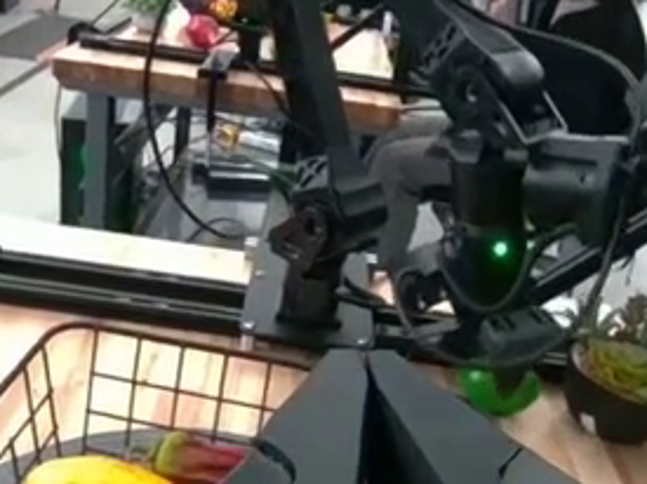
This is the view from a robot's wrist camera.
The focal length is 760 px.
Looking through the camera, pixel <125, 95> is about 167.7 cm away.
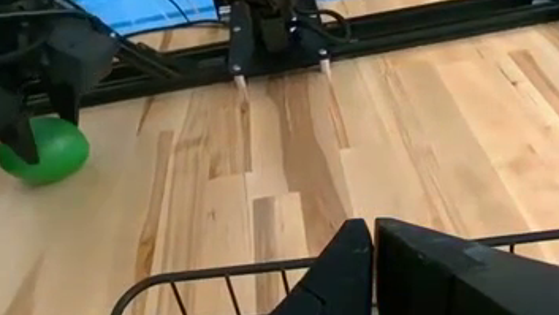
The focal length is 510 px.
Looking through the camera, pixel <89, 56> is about 44.5 cm away.
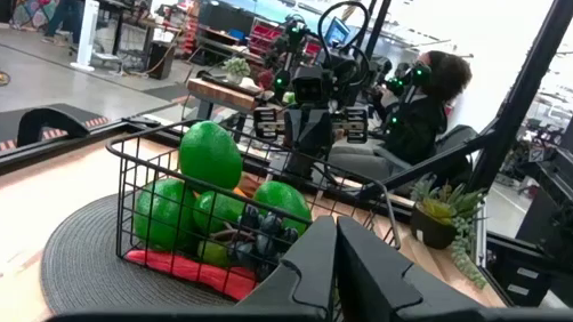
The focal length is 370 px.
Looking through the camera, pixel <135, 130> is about 77.6 cm away.
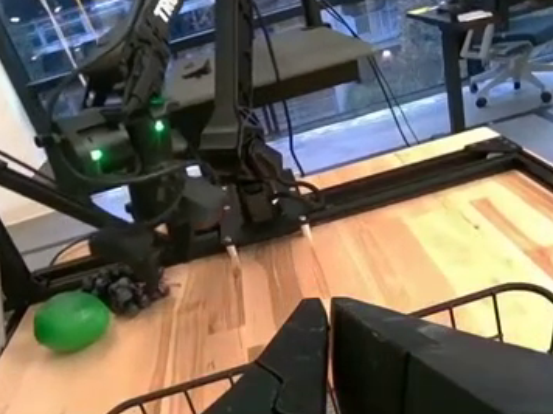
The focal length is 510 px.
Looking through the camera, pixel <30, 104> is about 352.5 cm away.
